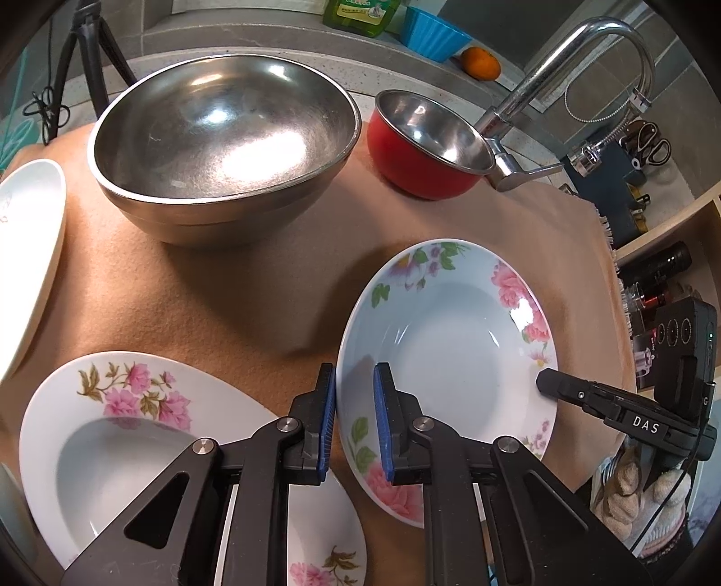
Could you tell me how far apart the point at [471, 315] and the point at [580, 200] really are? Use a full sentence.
The real-world distance between the point at [471, 315] and the point at [580, 200] is approximately 16.8 inches.
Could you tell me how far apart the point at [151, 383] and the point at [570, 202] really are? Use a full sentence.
The real-world distance between the point at [151, 383] and the point at [570, 202] is approximately 22.5 inches.
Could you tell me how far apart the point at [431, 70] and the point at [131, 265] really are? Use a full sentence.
The real-world distance between the point at [431, 70] and the point at [131, 265] is approximately 17.0 inches.
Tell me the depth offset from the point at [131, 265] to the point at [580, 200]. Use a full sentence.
The additional distance from the camera to the point at [580, 200], beyond the point at [131, 265], is 9.4 inches.
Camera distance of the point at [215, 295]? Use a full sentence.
From where the picture was taken, the point at [215, 295] is about 5.4 inches away.
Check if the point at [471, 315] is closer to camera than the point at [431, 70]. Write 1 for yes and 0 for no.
1
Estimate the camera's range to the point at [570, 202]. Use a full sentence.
Seen from the camera, the point at [570, 202] lies at a depth of 14.0 inches.
